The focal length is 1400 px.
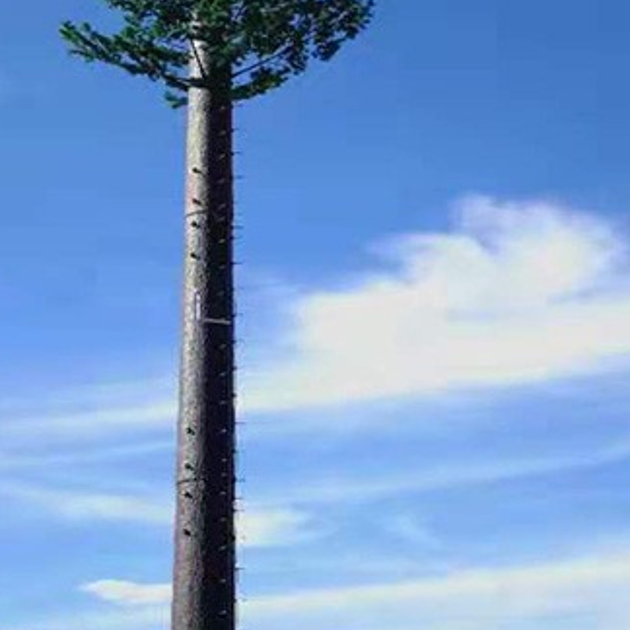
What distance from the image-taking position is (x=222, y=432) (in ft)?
46.6

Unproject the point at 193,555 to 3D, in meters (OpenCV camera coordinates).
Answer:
(-1.21, 2.38, 13.88)

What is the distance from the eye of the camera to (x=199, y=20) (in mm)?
15937

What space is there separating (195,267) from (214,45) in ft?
9.01

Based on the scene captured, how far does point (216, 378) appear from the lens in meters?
14.4

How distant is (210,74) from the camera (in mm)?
15799

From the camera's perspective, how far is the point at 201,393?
14.3 metres

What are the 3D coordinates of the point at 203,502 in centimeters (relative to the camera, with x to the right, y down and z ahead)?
(-112, 187, 1396)

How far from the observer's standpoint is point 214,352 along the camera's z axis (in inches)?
570

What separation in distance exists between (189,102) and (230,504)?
4.74 metres

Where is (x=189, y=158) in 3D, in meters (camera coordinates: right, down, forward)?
(-1.40, -1.74, 15.46)

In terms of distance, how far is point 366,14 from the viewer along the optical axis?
16866 mm

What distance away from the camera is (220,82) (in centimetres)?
1582

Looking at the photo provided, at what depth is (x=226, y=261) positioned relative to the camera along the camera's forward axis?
587 inches
